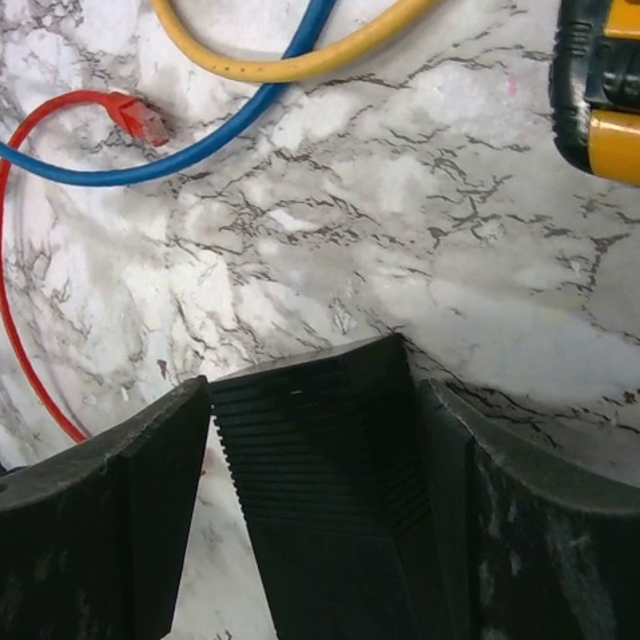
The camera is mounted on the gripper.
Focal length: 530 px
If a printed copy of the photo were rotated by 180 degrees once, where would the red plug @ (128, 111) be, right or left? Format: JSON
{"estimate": "right"}
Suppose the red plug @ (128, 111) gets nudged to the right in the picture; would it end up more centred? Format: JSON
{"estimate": "yes"}
